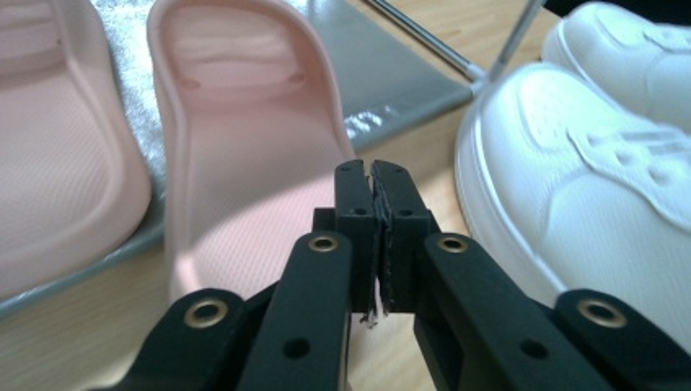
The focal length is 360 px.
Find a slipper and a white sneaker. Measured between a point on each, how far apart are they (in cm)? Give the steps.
Slipper: pixel (258, 144), depth ≈ 17.5 cm
White sneaker: pixel (574, 170), depth ≈ 16.0 cm
Offset across the image ≈ 14.8 cm
Depth offset = 17.5 - 16.0 = 1.5 cm
Straight-line distance = √(offset across the image² + depth offset²) = √(14.8² + 1.5²) = 14.9 cm
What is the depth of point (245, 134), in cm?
17.8
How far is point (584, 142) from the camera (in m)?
0.164
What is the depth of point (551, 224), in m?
0.160
